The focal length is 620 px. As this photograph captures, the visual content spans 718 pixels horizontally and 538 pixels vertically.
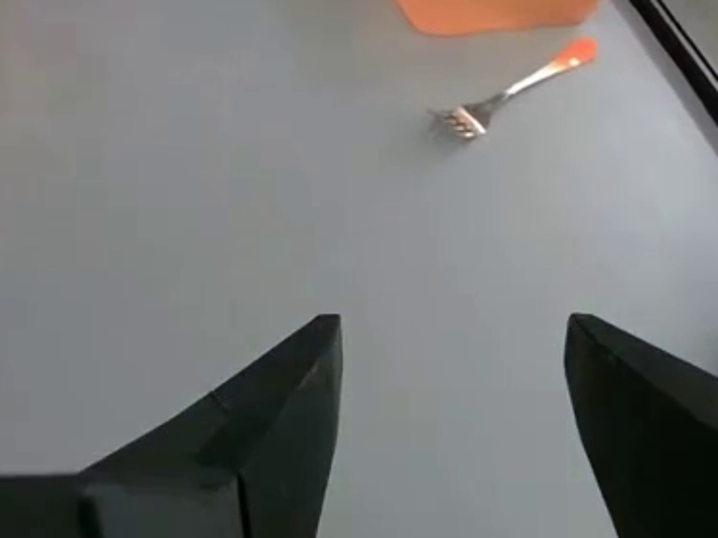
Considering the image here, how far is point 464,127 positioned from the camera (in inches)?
15.99

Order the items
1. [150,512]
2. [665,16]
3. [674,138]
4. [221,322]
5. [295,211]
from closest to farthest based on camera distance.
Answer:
[150,512], [221,322], [295,211], [674,138], [665,16]

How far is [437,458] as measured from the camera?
0.295m

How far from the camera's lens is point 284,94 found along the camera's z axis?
39.2cm

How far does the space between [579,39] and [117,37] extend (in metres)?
0.345

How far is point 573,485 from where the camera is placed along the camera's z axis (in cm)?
30.0

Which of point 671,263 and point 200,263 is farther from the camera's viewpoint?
point 671,263

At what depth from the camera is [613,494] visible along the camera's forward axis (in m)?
0.089

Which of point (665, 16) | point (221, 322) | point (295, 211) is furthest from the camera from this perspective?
point (665, 16)

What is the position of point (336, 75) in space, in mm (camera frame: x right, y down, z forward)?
(-15, -128, 410)

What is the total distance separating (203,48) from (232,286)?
172mm

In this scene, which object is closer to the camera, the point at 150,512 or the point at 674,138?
the point at 150,512

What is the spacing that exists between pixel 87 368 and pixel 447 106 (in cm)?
27.0

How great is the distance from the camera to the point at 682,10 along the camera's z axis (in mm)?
2074

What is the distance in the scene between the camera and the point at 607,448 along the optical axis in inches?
3.55

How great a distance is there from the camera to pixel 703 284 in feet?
1.249

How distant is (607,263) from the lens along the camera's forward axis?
0.374 meters

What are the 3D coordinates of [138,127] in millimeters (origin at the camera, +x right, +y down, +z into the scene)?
(-123, -80, 358)

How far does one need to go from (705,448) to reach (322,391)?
0.048m

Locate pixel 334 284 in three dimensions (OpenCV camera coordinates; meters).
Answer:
(-0.012, 0.008, 0.331)

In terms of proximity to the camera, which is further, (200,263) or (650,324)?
(650,324)

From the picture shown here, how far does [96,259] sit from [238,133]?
0.110 m

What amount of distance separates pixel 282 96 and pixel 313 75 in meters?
0.030
